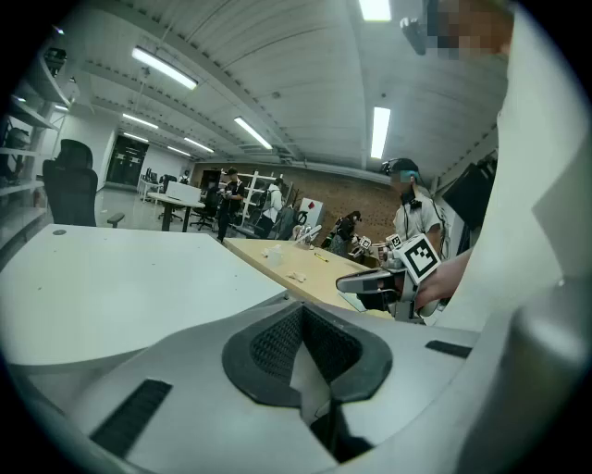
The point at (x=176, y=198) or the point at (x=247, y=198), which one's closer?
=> The point at (x=176, y=198)
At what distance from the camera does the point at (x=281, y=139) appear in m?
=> ~3.01 meters
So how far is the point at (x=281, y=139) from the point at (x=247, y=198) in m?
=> ~2.02 meters
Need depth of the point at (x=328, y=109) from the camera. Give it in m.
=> ~1.87 meters
